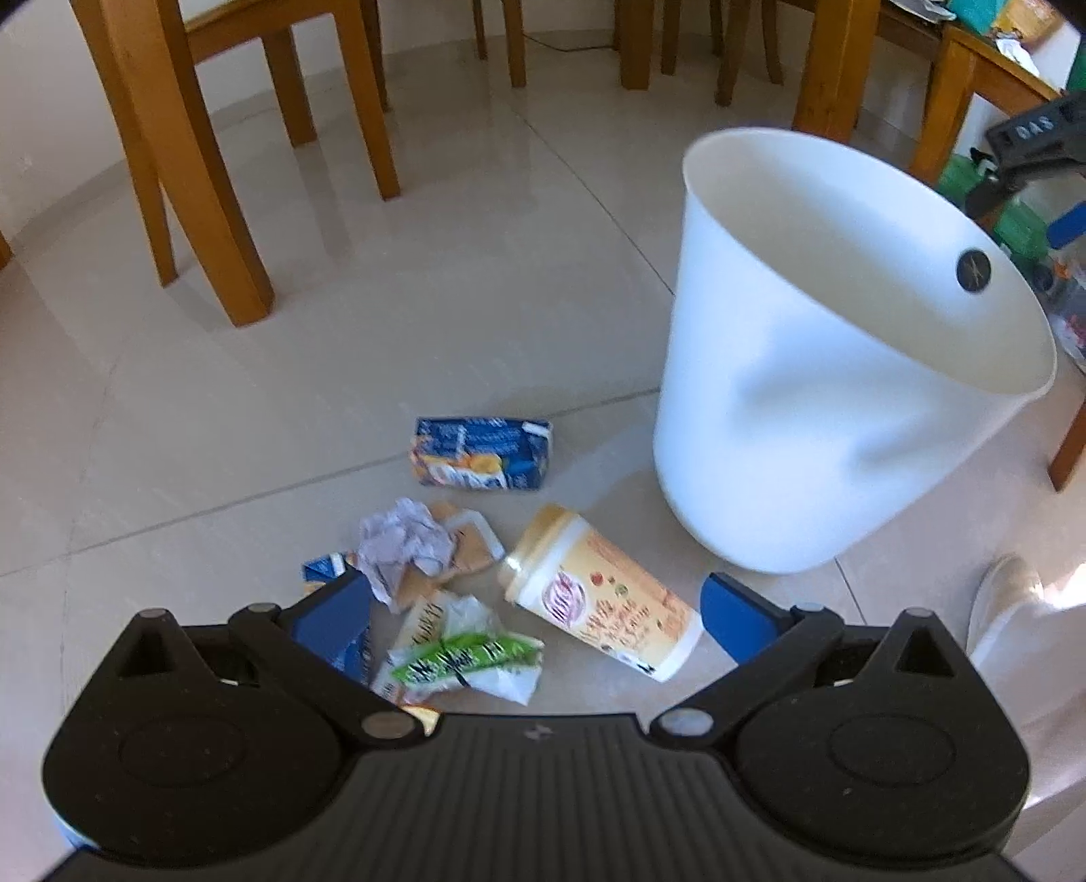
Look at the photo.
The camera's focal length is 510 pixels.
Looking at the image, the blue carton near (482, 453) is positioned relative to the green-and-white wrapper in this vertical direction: up.
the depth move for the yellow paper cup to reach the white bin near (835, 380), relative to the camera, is closer
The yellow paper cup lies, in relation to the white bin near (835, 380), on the left side of it in the image.
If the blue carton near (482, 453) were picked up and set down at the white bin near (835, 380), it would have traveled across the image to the right.
